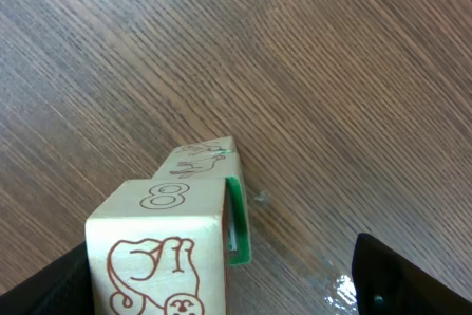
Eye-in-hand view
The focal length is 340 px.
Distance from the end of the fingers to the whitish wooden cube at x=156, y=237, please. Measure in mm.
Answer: 31
